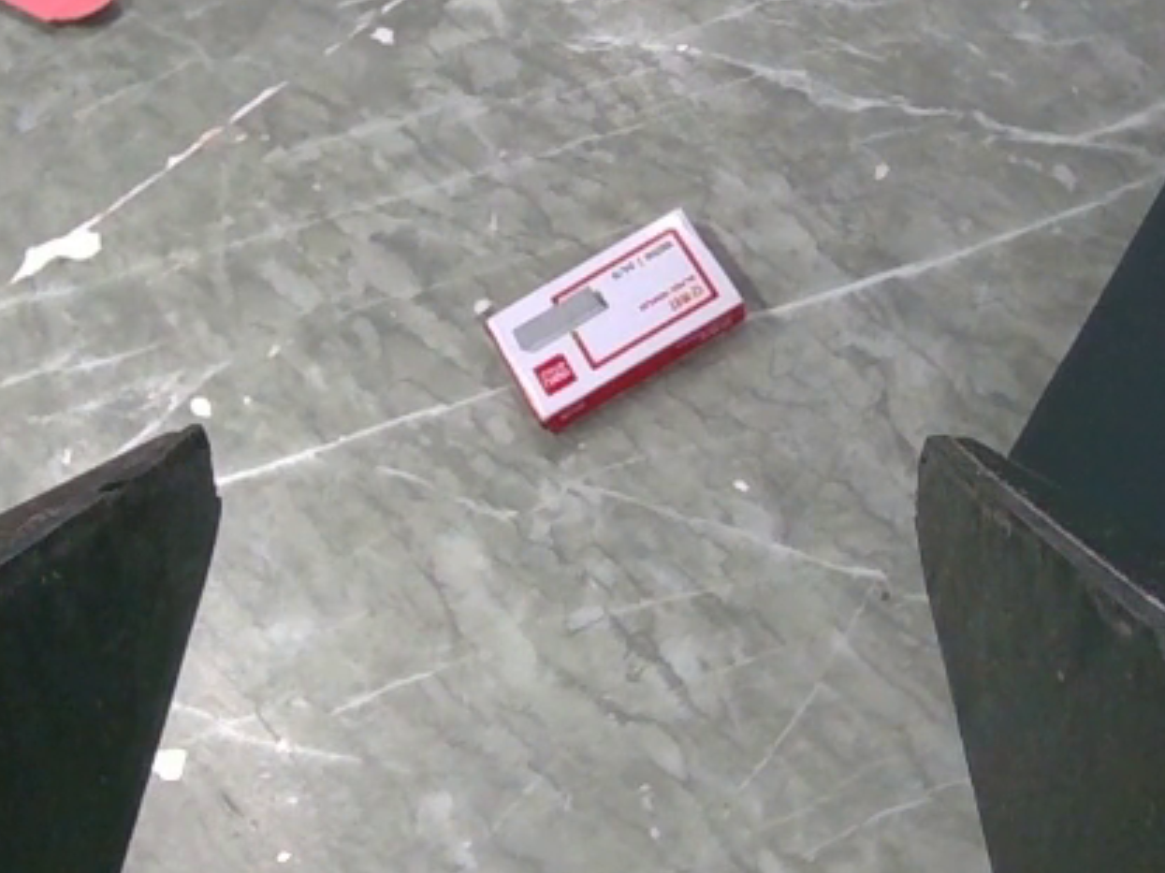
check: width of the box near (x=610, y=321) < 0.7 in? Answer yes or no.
no
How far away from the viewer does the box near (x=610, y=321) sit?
~35.9 cm
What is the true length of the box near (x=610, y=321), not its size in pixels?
~6.8 cm
